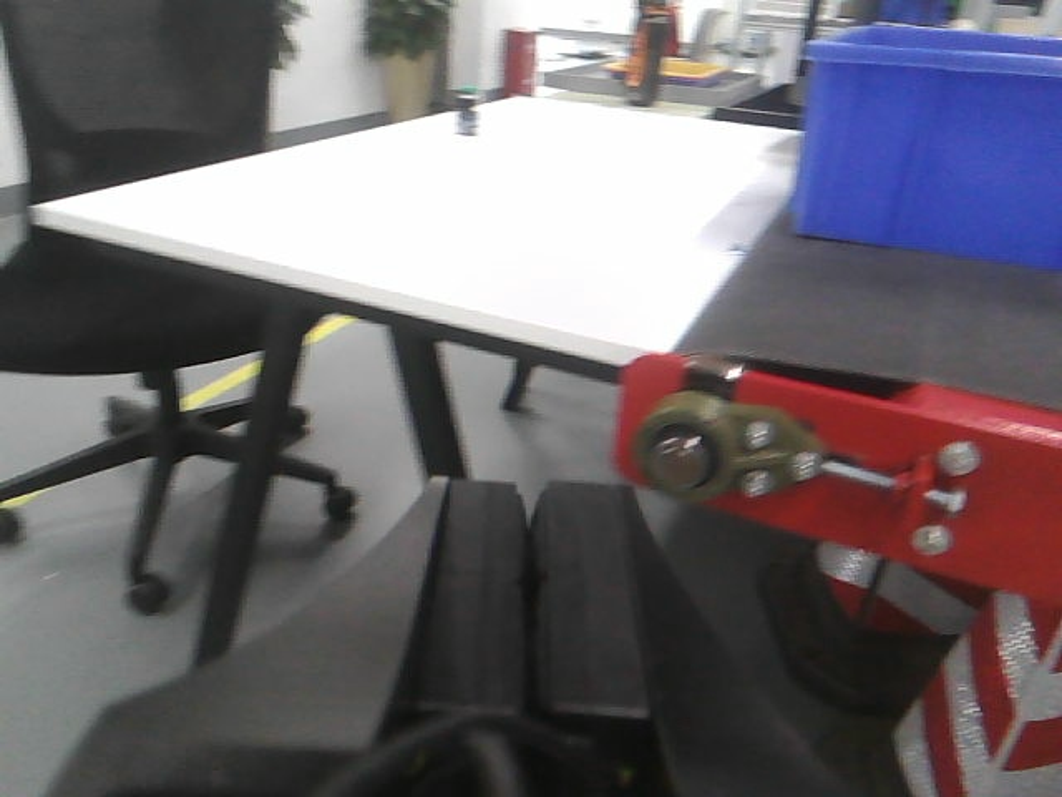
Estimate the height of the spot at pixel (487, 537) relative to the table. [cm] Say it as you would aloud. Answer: Seventeen centimetres.
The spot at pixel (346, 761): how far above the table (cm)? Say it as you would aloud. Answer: Eighteen centimetres.
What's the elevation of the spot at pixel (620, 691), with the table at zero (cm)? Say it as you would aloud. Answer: Seventeen centimetres.
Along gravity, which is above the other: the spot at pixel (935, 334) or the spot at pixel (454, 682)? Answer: The spot at pixel (454, 682).
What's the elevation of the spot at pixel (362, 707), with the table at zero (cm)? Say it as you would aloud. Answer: Eighteen centimetres.
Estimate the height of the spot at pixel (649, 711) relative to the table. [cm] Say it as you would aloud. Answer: Seventeen centimetres.
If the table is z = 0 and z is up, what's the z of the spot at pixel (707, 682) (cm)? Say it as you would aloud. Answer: Seventeen centimetres.
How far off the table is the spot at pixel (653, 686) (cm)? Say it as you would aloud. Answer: Seventeen centimetres.
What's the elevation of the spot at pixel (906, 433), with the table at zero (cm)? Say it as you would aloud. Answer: Zero centimetres.
